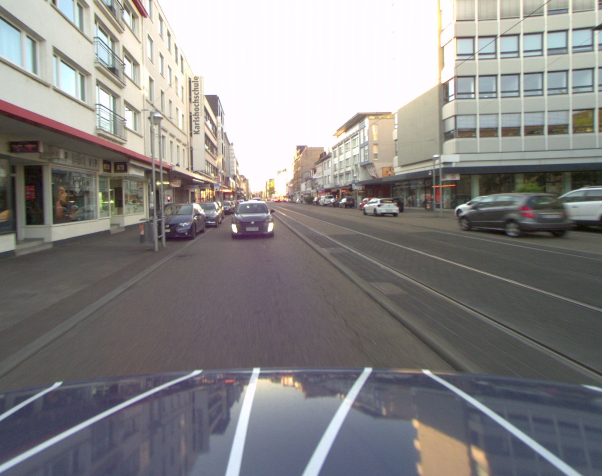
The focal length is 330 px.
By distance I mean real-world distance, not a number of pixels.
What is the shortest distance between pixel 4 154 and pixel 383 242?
37.6ft

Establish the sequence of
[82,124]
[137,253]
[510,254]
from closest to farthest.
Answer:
[510,254] < [137,253] < [82,124]

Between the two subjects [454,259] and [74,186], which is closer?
[454,259]

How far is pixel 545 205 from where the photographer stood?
38.4ft

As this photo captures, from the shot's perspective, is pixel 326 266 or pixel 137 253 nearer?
pixel 326 266

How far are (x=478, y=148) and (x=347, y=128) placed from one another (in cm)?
3701

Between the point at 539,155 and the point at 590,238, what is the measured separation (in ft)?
69.1

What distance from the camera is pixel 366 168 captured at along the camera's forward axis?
52536 millimetres

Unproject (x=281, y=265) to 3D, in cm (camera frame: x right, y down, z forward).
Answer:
(-56, 65, 836)

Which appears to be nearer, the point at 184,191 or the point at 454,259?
the point at 454,259

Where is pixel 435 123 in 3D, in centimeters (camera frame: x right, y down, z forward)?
(1183, -1045, 3079)

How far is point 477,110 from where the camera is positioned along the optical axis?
28.4 metres

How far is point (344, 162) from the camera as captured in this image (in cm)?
6361

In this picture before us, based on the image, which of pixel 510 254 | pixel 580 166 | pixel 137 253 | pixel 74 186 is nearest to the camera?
pixel 510 254

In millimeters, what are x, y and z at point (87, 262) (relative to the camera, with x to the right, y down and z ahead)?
(-5870, 684, 8428)

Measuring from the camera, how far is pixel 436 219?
23.6 meters

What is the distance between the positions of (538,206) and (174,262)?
11572 mm

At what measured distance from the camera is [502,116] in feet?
93.9

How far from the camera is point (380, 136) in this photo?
48059mm

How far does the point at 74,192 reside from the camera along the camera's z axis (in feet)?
36.1

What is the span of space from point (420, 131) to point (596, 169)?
1322 cm

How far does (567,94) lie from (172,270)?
34.3m

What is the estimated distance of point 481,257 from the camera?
29.9ft
